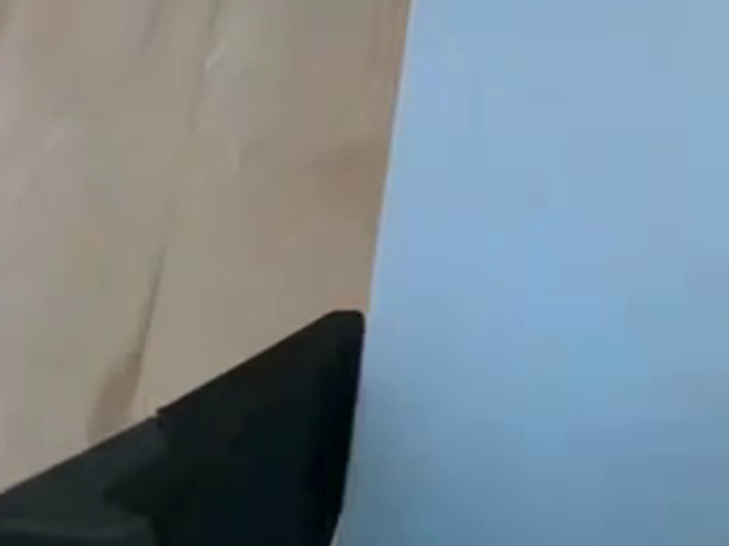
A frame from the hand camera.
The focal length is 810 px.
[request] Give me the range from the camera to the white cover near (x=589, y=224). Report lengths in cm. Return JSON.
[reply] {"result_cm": 9.4}
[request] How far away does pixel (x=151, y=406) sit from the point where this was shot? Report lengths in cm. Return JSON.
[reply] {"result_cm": 15.2}
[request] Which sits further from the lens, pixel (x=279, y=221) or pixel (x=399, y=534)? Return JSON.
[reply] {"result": "pixel (x=279, y=221)"}
